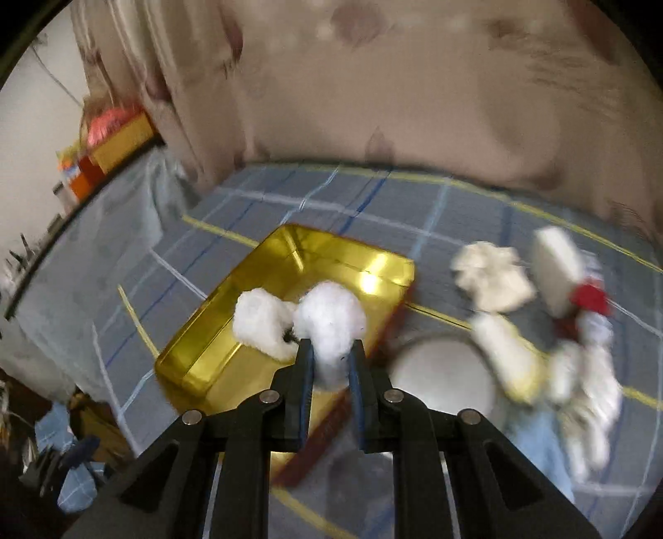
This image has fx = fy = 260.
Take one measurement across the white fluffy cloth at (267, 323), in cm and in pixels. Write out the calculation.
Physical size ~ 5.3 cm
Endpoints: (256, 349), (279, 298)
Size in the image = sqrt((279 - 256)**2 + (349 - 298)**2) = 56 px
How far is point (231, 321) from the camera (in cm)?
28.3
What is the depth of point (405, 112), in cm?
30.0
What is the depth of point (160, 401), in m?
0.23
